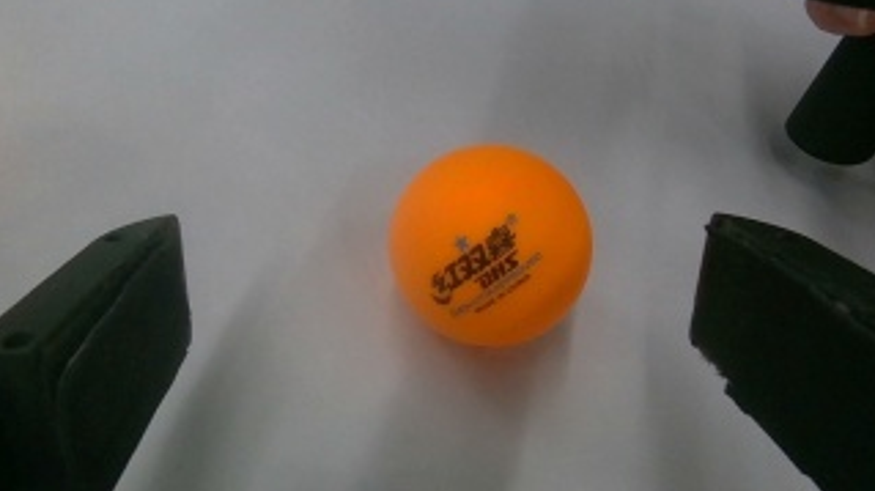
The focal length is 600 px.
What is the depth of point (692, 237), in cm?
16.5
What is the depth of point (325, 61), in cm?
18.4
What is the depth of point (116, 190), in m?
0.140
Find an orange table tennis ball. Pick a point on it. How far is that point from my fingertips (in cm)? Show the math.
Where the fingertips would meet: pixel (429, 245), depth: about 11.4 cm
Orange table tennis ball: pixel (489, 223), depth: about 10.2 cm
Forward = object depth - fingertip depth = 10.2 - 11.4 = -1.2 cm
Right of the fingertips: about 0.9 cm
Down from the fingertips: about -0.4 cm
Total distance = sqrt(forward^2 + right^2 + down^2) = sqrt((-1.2)^2 + 0.9^2 + (-0.4)^2) = 1.6 cm
